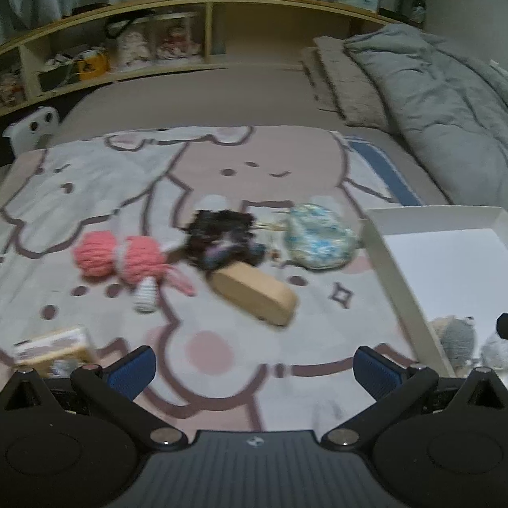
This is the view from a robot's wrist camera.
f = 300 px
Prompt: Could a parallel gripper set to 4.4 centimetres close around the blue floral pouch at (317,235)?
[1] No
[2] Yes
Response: [1]

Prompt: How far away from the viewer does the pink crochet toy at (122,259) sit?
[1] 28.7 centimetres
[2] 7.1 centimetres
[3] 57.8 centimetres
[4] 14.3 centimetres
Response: [1]

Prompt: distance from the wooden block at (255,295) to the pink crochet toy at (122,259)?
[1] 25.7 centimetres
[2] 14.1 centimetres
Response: [2]

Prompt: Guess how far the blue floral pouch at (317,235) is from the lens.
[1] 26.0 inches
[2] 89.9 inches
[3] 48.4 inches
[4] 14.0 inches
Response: [4]

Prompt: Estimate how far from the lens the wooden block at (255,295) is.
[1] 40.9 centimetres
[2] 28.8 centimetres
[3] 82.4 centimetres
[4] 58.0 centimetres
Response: [2]

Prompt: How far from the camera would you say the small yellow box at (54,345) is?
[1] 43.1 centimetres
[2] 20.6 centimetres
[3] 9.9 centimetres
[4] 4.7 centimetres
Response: [2]

